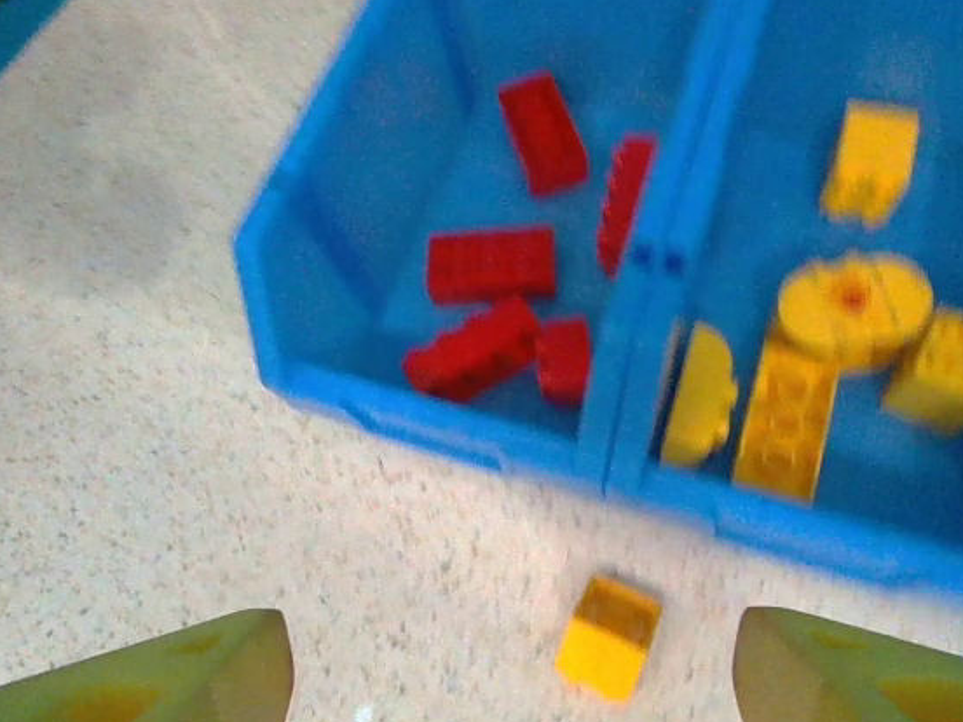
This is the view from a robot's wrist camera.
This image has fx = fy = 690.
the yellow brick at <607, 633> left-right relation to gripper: right
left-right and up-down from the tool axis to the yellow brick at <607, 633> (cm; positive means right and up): 3.9, -12.6
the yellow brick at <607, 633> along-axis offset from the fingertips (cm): 12.4
